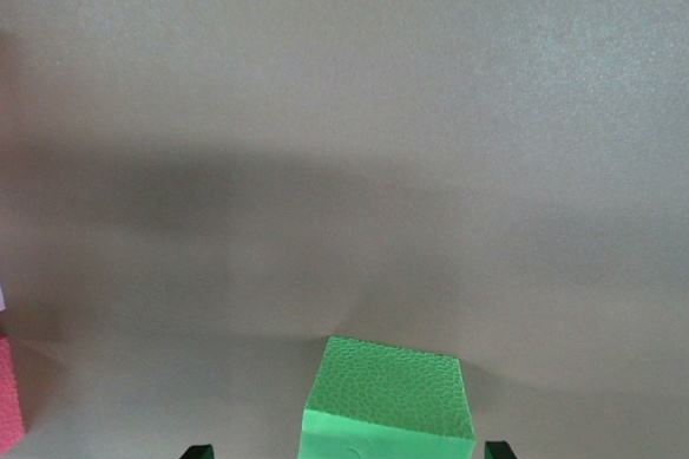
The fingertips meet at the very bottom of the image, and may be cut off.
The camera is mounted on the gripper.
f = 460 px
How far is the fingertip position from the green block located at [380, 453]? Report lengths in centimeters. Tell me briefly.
1.3 centimetres away.

